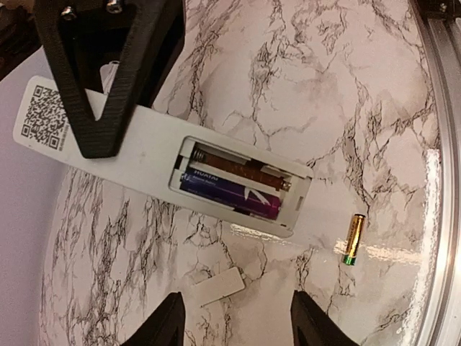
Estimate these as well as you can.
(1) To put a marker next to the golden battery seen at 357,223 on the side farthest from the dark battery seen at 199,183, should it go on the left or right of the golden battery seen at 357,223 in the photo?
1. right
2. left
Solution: 1.
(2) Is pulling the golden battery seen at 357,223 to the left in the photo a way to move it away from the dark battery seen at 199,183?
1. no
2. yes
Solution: 1.
